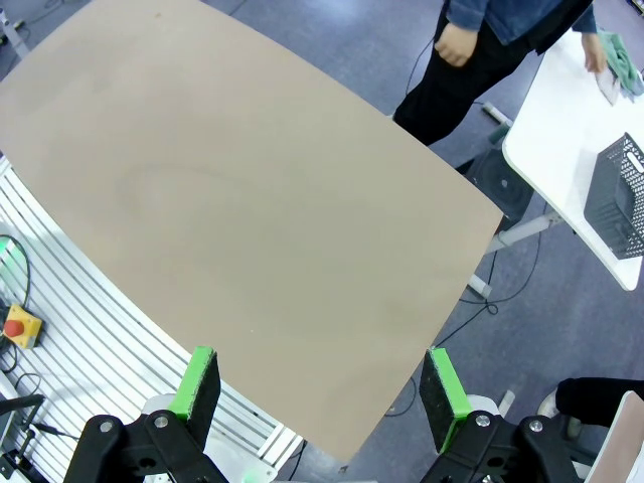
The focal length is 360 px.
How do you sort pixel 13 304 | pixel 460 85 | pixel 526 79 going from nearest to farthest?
pixel 13 304
pixel 460 85
pixel 526 79

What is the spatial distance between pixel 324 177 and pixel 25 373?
0.815 meters

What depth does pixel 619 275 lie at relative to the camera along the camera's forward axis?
77.0 centimetres

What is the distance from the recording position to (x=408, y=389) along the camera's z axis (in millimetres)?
1518

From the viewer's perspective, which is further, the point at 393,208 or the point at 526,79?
the point at 526,79

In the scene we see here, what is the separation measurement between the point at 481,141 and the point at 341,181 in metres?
1.549

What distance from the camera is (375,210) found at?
67.4 cm

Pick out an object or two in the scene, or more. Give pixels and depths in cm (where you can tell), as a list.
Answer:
- towels (619,68)
- table (253,201): 63.8 cm
- basket (619,196)
- red button (13,328): 53.5 cm

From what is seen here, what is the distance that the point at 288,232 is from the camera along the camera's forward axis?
63.7 centimetres

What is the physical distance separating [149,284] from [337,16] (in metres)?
2.018

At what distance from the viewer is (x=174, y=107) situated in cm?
65.6

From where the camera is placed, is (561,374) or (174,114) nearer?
(174,114)

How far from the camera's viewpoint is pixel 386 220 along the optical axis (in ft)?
2.208

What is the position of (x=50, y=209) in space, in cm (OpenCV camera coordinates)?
(-53.4, -7.9, 56.8)

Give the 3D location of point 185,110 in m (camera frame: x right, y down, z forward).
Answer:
(-0.276, -0.280, 0.658)

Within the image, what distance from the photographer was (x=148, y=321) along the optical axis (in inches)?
27.12

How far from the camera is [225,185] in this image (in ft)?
2.087

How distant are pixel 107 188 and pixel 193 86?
27.5 cm
